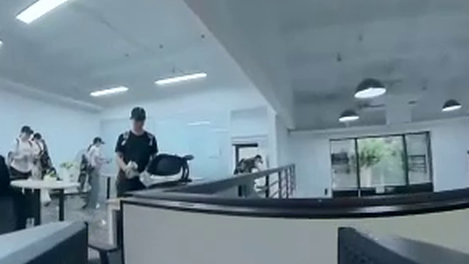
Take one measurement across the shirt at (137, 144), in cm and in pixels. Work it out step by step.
Real span ~ 44.9 cm
Endpoints: (125, 162), (148, 131)
Span in the image = sqrt((148 - 125)**2 + (162 - 131)**2) = 39 px
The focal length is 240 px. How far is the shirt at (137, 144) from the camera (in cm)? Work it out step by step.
Depth = focal length * real span / span in the image = 240 * 44.9 / 39 = 276.3 cm
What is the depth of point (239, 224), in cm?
61.4
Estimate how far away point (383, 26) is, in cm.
361.6
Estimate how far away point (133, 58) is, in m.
5.468
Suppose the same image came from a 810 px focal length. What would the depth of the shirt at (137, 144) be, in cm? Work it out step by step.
Depth = focal length * real span / span in the image = 810 * 44.9 / 39 = 932.5 cm
